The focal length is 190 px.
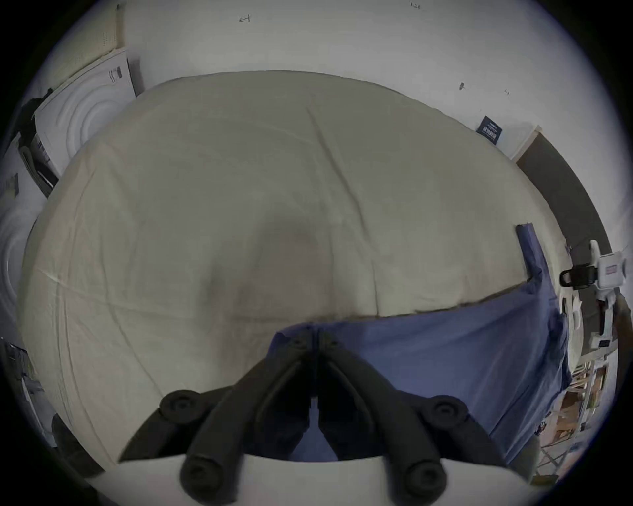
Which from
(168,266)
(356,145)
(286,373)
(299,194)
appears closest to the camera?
(286,373)

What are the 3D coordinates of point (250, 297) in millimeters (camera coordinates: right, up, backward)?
(-47, -31, -125)

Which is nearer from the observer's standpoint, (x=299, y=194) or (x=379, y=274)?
(x=379, y=274)

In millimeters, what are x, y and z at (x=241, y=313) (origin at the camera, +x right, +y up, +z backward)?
(-52, -42, -119)

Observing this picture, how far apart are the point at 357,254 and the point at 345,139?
178 mm

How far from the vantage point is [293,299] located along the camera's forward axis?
0.422 feet

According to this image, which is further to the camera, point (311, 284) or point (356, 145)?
point (356, 145)

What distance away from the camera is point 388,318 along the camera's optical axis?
134 millimetres

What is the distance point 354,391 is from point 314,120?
1.073 feet

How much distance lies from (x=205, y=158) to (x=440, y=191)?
30.9 cm

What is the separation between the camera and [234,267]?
0.131 m

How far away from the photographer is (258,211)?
0.507 ft

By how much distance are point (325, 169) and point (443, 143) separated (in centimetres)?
35.7

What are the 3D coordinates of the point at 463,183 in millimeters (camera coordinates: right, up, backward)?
(255, 122, -247)

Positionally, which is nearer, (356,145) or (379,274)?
(379,274)

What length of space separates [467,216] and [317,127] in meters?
0.253

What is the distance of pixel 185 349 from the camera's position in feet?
0.332

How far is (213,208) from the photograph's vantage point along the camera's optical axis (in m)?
0.150

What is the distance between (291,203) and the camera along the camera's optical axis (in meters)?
0.163

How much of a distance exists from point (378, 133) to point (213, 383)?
0.376 meters

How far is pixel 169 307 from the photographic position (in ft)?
0.362

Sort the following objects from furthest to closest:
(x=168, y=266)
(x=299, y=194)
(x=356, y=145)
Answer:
(x=356, y=145), (x=299, y=194), (x=168, y=266)

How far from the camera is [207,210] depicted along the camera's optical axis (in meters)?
0.148
